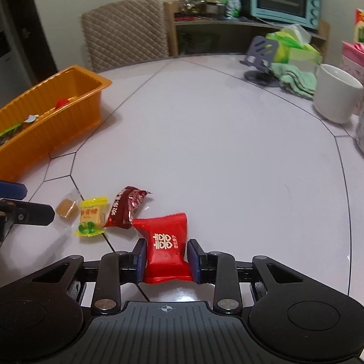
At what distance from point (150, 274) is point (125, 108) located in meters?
0.299

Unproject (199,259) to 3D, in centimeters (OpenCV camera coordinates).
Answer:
(0.9, 3.8, 9.9)

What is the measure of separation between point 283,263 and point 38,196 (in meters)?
0.294

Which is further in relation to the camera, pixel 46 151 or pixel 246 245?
pixel 46 151

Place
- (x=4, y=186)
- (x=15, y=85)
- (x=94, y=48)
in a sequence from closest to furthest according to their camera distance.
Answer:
(x=4, y=186)
(x=94, y=48)
(x=15, y=85)

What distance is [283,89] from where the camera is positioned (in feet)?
1.193

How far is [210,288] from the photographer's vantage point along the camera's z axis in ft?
0.510

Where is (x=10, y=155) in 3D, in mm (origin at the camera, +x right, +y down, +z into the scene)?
(-240, -42, 222)

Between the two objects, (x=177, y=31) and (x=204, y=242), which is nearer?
(x=204, y=242)

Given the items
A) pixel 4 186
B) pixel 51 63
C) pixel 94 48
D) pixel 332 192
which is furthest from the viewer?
pixel 51 63

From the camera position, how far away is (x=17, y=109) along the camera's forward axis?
12.70 inches

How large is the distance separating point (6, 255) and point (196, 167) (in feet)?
0.845

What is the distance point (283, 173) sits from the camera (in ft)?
0.744

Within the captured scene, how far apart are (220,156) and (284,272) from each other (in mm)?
187

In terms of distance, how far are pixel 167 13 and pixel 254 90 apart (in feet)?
2.429

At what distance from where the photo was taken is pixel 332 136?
270 mm

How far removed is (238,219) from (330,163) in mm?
168

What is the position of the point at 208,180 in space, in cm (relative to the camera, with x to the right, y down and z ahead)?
(2.9, -0.1, 22.6)

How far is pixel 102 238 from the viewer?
0.619 feet

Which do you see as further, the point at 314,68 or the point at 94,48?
the point at 94,48

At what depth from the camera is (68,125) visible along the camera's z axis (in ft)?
0.893

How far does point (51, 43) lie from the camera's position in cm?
93.2

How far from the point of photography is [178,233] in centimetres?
14.3
